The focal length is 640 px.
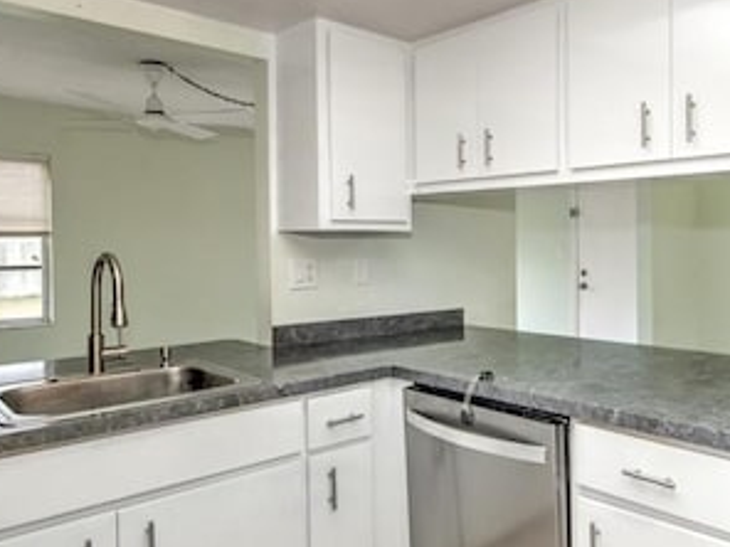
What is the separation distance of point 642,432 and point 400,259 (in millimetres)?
1697

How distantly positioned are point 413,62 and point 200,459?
5.68ft

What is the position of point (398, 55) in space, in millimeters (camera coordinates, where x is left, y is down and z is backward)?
(-160, -890, -2637)

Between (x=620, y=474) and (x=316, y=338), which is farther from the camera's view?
(x=316, y=338)

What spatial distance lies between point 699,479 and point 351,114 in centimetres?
180

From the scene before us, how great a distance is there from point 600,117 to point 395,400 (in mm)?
1132

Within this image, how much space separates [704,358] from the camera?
195cm

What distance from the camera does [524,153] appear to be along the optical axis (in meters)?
2.21

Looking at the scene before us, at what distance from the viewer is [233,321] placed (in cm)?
556

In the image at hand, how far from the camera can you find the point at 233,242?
5.52m

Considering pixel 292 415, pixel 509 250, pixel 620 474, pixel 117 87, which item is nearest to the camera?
pixel 620 474

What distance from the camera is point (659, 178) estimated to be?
185cm

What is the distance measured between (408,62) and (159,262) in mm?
3096

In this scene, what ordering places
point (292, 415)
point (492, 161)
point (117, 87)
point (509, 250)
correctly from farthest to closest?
point (117, 87)
point (509, 250)
point (492, 161)
point (292, 415)

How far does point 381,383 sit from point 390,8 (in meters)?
1.32

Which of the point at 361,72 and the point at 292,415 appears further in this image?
the point at 361,72

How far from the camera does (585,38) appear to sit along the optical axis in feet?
6.53

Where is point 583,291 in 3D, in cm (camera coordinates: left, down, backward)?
(-153, 13, -425)

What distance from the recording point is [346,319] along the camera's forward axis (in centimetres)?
280

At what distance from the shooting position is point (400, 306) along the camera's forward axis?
117 inches

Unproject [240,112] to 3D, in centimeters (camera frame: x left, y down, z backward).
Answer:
(76, -106, -444)

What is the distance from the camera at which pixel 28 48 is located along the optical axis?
3.41 meters

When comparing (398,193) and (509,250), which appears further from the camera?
(509,250)
